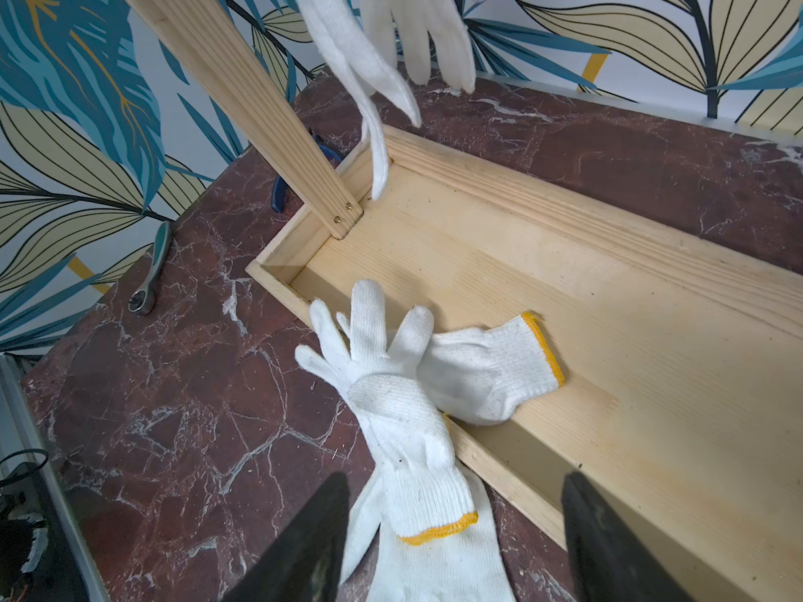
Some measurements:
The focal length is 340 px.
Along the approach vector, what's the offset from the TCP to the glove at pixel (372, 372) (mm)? 161 mm
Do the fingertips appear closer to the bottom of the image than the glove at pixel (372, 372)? yes
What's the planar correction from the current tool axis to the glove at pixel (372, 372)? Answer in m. 0.068 m left and 0.090 m down
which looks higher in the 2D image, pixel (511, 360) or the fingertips pixel (511, 360)
